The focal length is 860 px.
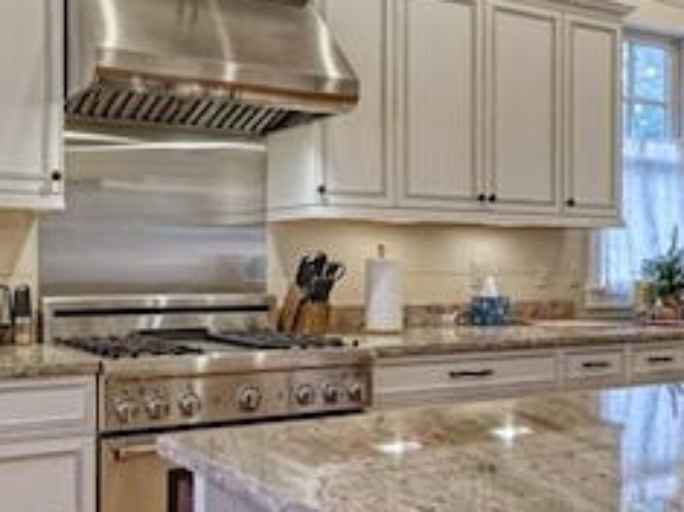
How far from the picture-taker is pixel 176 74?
2578 millimetres

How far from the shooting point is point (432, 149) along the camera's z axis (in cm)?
357

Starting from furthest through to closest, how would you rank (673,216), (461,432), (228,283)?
(673,216) > (228,283) > (461,432)

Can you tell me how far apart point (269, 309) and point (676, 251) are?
2411 millimetres

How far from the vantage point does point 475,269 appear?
13.5 ft

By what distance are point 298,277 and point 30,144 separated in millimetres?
1264

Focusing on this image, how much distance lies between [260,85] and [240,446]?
65.7 inches

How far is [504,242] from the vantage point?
13.8 ft

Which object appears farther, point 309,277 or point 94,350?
point 309,277

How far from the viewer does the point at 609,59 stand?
4.15 metres

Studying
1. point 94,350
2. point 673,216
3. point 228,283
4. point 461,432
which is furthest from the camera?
point 673,216

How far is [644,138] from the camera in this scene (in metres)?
4.74

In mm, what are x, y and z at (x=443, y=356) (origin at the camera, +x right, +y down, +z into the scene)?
(342, 358, 3116)

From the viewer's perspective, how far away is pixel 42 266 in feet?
9.29

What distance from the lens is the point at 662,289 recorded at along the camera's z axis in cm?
439

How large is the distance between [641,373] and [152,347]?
2146 millimetres

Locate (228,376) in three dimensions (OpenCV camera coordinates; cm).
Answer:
(-35, 36, 255)

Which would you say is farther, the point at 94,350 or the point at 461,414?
the point at 94,350

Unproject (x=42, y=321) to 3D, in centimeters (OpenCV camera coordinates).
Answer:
(-102, 22, 280)

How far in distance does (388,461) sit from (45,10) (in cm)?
194

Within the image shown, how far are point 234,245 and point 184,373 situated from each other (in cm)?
95

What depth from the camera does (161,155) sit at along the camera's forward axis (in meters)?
3.12
